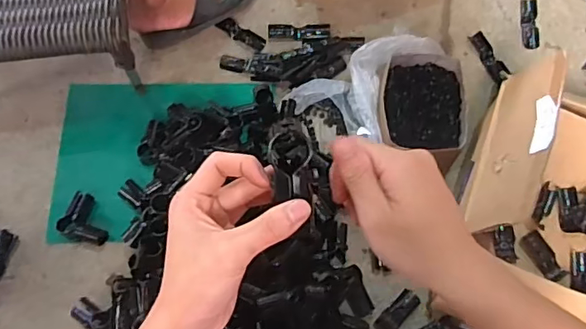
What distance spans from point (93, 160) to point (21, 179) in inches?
4.96

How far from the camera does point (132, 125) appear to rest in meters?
1.016

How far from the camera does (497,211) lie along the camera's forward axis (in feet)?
2.442

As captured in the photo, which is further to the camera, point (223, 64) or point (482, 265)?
point (223, 64)

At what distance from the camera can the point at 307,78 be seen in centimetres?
101.3

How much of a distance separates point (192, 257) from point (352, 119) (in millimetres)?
651

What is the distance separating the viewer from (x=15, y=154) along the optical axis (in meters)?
0.952

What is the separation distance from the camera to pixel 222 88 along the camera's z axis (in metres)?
1.029

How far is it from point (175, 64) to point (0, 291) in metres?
0.516

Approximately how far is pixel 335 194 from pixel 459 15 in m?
0.876

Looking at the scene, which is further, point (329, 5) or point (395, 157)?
point (329, 5)

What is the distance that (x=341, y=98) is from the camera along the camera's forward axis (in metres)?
0.983

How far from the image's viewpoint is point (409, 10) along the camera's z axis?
43.95 inches

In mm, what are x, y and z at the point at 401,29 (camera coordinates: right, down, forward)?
(222, -277, 1066)

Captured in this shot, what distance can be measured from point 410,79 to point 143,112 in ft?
1.705

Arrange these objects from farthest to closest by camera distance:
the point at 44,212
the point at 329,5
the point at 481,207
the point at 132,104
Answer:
the point at 329,5 > the point at 132,104 > the point at 44,212 > the point at 481,207

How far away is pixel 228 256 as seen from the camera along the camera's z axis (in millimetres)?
353

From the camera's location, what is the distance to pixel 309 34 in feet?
3.516

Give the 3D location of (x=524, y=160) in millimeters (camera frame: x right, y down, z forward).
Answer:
(330, -5, 749)

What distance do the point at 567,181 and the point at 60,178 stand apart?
88.6 centimetres

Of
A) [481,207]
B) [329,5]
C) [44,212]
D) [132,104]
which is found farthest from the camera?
[329,5]

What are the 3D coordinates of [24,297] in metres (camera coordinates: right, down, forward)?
(-0.448, 0.222, 0.865)

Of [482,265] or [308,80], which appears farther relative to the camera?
[308,80]
